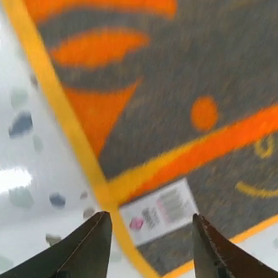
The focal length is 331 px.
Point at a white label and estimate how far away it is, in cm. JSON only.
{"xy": [159, 210], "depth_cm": 21.7}
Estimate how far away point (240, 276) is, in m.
0.079
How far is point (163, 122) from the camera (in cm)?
19.7
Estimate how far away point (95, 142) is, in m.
0.191
